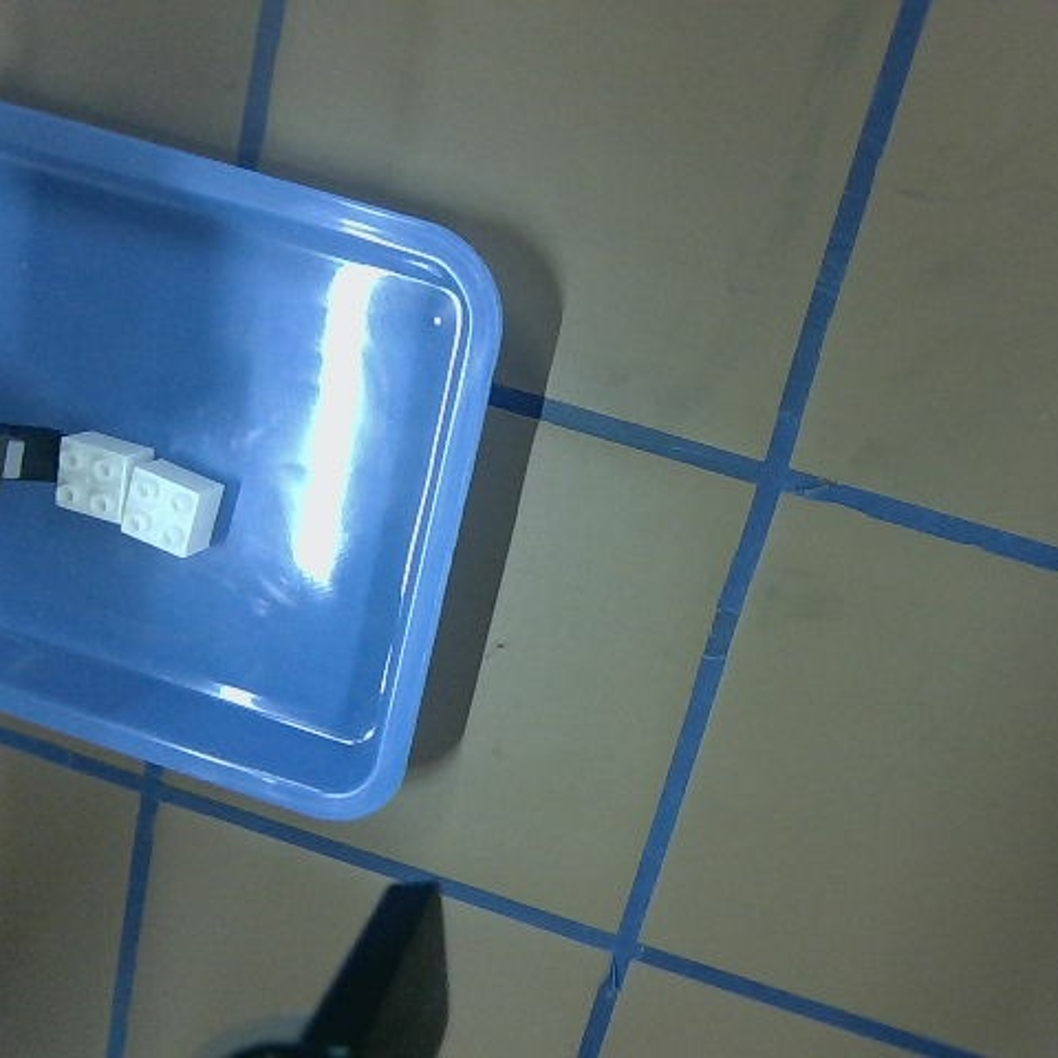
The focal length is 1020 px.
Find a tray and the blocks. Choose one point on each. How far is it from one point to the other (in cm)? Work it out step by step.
Tray: pixel (294, 686), depth: about 47.5 cm
Blocks: pixel (137, 490), depth: about 44.1 cm
Gap in the image plane: about 10.6 cm
Depth gap = 47.5 - 44.1 = 3.4 cm
Distance = sqrt(gap in the image plane^2 + depth gap^2) = sqrt(10.6^2 + 3.4^2) = 11.1 cm
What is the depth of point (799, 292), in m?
0.402
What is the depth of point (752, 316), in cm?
40.7
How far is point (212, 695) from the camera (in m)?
0.481
